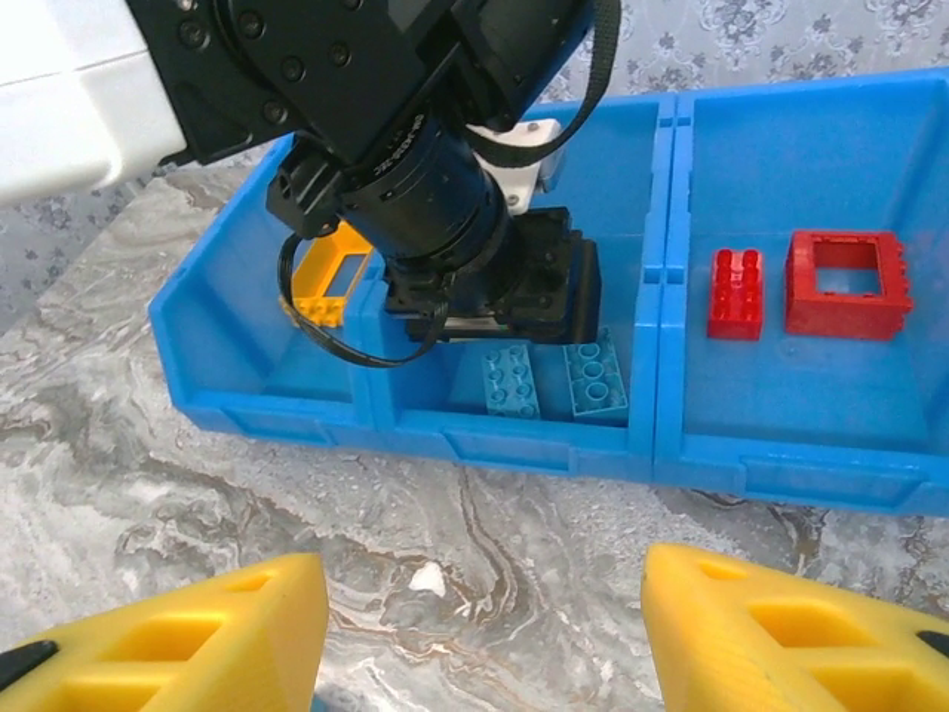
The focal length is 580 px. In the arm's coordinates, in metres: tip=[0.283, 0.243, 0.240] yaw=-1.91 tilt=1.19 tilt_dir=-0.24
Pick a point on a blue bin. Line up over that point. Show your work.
Blue bin: pixel (504, 445)
Going straight down, the gripper lands: below the picture
Error right in the picture ≈ -0.027 m
Error up in the picture ≈ 0.138 m
Picture right, in the arm's axes = (cos(yaw), sin(yaw)) = (cos(-1.91), sin(-1.91)) = (-0.333, -0.943)
Picture up, in the arm's axes = (-sin(yaw), cos(yaw)) = (0.943, -0.333)
Move = error right × picture right + error up × picture up = -0.027 × (-0.333, -0.943) + 0.138 × (0.943, -0.333) = (0.139, -0.020) m
Goal = tip + move = (0.283, 0.243) + (0.139, -0.020) = (0.422, 0.223) m
Distance to move = √(0.139² + (-0.020)²) = 0.140 m
Lined up to begin with (within 0.02 m)? 0.140 ≥ 0.02, so no
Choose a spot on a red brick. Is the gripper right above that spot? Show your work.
Red brick: pixel (737, 292)
Going straight down, the gripper lands: below the picture
Error right in the picture ≈ 0.126 m
Error up in the picture ≈ 0.241 m
Picture right, in the arm's axes = (cos(yaw), sin(yaw)) = (cos(-1.91), sin(-1.91)) = (-0.333, -0.943)
Picture up, in the arm's axes = (-sin(yaw), cos(yaw)) = (0.943, -0.333)
Move = error right × picture right + error up × picture up = 0.126 × (-0.333, -0.943) + 0.241 × (0.943, -0.333) = (0.185, -0.199) m
Goal = tip + move = (0.283, 0.243) + (0.185, -0.199) = (0.468, 0.044) m
Distance to move = √(0.185² + (-0.199)²) = 0.272 m
Lined up (within 0.02 m)? 0.272 ≥ 0.02, so no
